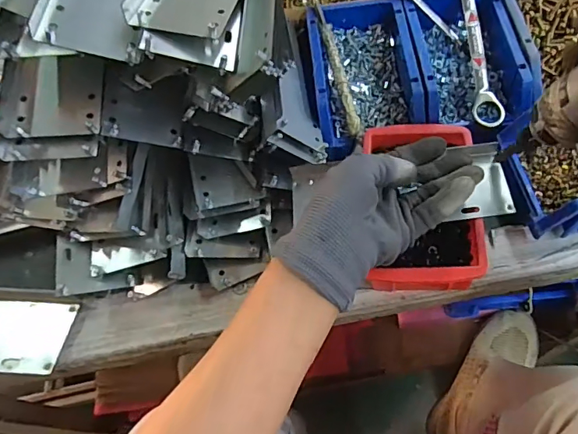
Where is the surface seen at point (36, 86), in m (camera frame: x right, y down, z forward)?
(-0.189, -0.102, 0.385)

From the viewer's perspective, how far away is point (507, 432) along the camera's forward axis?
43.7 cm

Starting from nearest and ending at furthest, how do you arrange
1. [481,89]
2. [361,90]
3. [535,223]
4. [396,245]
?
[396,245]
[535,223]
[481,89]
[361,90]

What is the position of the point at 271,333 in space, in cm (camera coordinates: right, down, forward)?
(-0.8, 7.0, 29.0)

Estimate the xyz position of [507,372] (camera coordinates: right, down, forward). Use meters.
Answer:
(0.273, 0.193, 0.549)

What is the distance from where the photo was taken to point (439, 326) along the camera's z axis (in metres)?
0.730

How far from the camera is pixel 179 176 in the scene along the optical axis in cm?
42.2

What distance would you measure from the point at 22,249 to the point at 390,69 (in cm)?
41.2

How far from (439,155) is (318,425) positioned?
84.8 cm

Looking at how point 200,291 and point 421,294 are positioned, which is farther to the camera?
point 200,291

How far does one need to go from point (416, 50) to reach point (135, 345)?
36.3cm

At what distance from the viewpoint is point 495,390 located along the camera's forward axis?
0.553m

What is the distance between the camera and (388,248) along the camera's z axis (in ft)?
1.047

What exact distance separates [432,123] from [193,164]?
0.723 feet

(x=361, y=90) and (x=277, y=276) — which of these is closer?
(x=277, y=276)

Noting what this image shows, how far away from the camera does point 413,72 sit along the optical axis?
411mm

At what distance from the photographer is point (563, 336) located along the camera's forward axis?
66.7cm

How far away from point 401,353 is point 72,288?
0.502 m

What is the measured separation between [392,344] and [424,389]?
1.312ft

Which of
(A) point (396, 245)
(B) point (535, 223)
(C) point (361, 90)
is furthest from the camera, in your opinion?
(C) point (361, 90)

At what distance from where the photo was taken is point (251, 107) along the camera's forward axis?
41.0 centimetres

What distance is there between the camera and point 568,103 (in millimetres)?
249

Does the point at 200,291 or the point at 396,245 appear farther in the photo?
the point at 200,291
